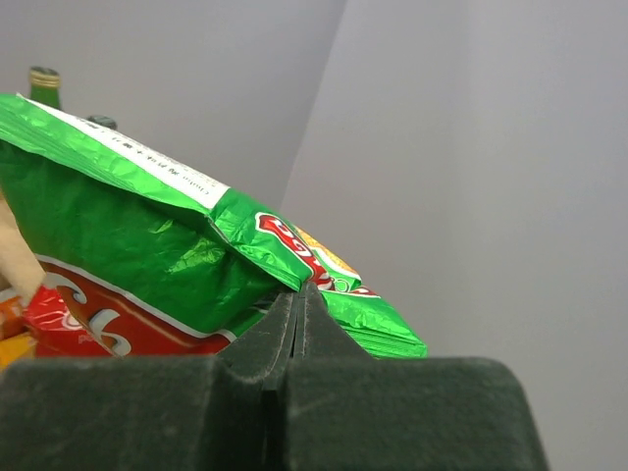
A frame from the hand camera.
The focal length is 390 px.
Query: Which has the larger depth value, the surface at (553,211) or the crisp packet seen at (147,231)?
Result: the surface at (553,211)
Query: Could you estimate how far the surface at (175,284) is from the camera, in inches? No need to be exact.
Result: 5in
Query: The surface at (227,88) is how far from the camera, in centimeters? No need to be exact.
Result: 63cm
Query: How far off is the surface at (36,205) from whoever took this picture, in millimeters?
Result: 131mm
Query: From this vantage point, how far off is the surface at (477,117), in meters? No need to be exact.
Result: 0.46m
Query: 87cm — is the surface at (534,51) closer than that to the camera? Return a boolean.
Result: true
